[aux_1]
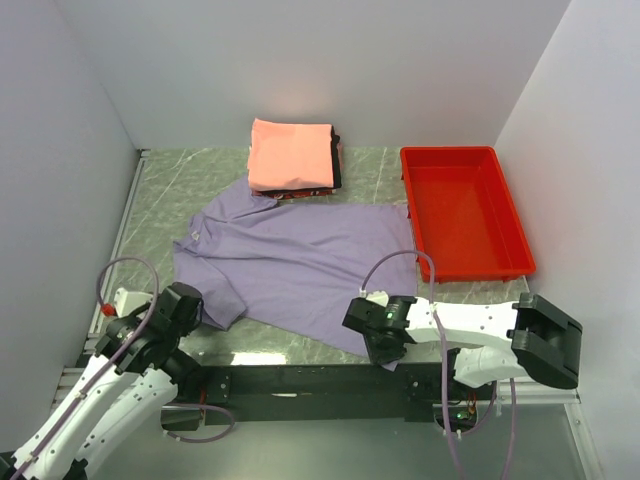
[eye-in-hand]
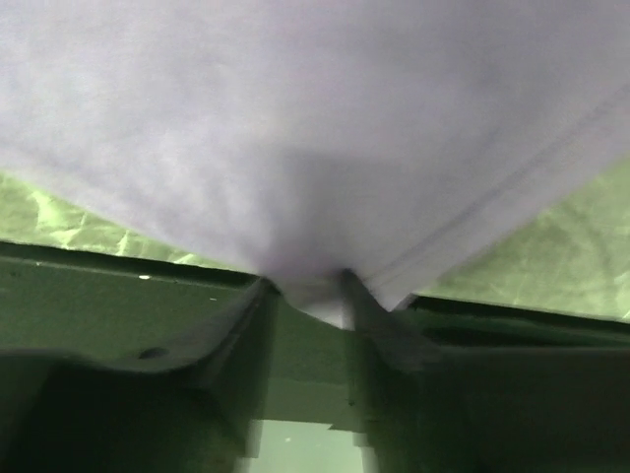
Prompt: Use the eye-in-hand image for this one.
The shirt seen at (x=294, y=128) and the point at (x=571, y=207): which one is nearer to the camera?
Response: shirt seen at (x=294, y=128)

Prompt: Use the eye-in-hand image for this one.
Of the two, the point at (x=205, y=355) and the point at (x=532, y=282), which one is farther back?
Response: point at (x=532, y=282)

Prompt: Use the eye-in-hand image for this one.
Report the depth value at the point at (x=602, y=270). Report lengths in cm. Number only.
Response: 14.8

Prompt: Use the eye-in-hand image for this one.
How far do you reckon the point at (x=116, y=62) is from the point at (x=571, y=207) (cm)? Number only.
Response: 14.1

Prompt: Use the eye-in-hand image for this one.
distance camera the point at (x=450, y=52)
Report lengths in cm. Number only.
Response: 9.3

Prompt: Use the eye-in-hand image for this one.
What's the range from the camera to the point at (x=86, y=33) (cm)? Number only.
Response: 8.9

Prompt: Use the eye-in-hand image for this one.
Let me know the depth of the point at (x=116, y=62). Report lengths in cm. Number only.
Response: 9.4

